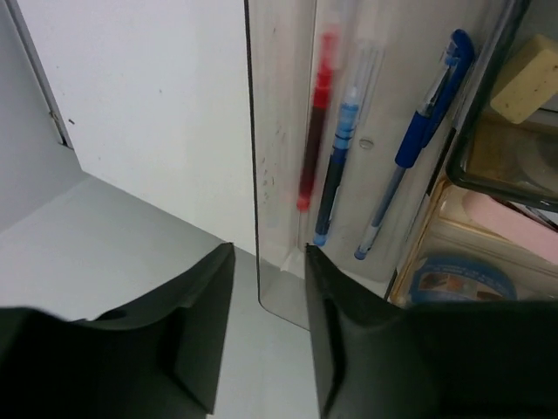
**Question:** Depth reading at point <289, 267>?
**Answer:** 0.300 m from the camera.

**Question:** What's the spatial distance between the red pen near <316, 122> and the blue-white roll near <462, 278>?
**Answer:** 0.118 m or so.

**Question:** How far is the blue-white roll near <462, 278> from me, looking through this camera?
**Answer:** 0.186 m from the camera.

